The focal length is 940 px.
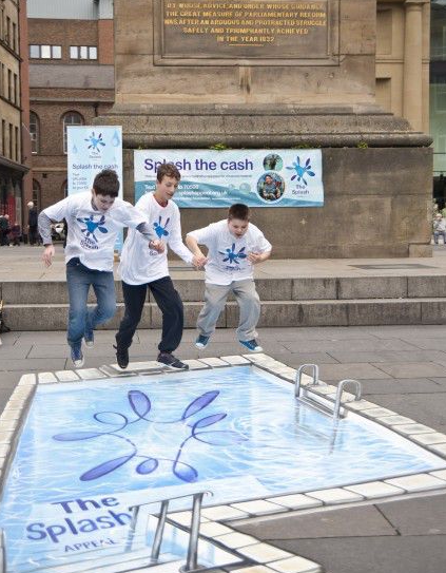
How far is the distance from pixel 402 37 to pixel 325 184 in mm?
30319

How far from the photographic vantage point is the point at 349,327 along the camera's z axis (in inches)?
438

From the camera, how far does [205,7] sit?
48.8ft

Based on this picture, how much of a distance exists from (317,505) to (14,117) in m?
59.5

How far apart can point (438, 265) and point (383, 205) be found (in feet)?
4.64

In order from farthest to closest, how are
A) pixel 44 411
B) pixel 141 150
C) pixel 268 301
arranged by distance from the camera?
pixel 141 150, pixel 268 301, pixel 44 411

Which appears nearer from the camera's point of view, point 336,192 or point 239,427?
point 239,427

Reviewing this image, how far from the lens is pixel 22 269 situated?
13955mm

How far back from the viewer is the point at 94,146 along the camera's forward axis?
46.1ft

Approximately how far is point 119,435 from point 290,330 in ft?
17.5

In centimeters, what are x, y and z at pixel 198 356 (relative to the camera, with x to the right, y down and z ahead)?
(-23, 67, 911)

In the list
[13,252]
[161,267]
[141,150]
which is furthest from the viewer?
[13,252]

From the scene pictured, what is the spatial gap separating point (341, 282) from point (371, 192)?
3.66m

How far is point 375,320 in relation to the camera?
444 inches

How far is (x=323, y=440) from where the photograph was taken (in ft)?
18.5

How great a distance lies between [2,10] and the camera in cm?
5761

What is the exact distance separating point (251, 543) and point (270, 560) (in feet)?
0.71

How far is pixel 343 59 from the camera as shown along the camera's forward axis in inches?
600

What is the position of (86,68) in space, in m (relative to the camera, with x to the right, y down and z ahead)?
(-10.79, -17.31, 75.00)

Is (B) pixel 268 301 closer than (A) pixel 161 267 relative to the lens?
No

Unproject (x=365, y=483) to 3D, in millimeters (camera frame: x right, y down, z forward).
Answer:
(705, 976, 4668)

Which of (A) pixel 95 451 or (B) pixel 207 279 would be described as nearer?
(A) pixel 95 451

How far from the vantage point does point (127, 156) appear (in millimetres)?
14395
